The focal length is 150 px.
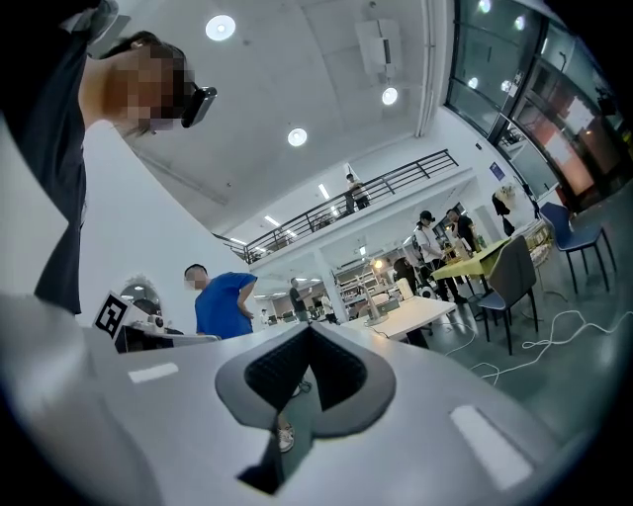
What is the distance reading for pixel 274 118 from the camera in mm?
3465

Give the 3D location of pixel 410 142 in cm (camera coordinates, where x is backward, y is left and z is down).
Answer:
(-396.0, -339.8, -371.9)

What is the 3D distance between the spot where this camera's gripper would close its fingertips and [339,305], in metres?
3.62

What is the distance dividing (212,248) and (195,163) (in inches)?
159.54

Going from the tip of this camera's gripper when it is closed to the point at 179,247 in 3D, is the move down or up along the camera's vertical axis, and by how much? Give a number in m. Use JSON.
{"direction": "up", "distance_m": 0.086}

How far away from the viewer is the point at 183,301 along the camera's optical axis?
1.25 m

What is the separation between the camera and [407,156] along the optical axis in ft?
12.78

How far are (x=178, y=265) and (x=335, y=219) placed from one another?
389.2 cm

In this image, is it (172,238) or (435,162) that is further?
(435,162)

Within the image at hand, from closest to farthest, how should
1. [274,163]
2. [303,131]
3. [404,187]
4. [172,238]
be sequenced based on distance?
[172,238] < [303,131] < [404,187] < [274,163]

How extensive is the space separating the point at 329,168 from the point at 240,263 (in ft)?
13.73

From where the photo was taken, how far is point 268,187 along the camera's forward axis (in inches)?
207.13

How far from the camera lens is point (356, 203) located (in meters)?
4.31

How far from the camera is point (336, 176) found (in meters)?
5.77

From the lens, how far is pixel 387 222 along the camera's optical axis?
3985 mm

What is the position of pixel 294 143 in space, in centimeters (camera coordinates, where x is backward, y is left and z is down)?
(-350.7, 48.8, -285.8)

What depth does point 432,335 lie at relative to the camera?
1.50 meters

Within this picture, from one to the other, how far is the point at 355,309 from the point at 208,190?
647.8 cm

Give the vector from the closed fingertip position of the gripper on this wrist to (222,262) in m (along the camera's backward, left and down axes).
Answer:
(-1.977, 1.373, 0.132)

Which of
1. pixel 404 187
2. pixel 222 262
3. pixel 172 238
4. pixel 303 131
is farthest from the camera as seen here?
pixel 404 187

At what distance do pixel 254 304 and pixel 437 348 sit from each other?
8.673 feet

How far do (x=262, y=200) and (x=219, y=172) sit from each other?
1.87 m

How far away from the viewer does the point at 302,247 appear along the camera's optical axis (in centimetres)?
424.2

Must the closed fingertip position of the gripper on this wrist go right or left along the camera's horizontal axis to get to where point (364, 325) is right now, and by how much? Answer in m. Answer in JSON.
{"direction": "right", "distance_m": 0.359}

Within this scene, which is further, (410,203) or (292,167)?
(292,167)

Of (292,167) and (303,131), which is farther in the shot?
(292,167)

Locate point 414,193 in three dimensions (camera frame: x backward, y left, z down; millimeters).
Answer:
(-3358, -2695, -1506)
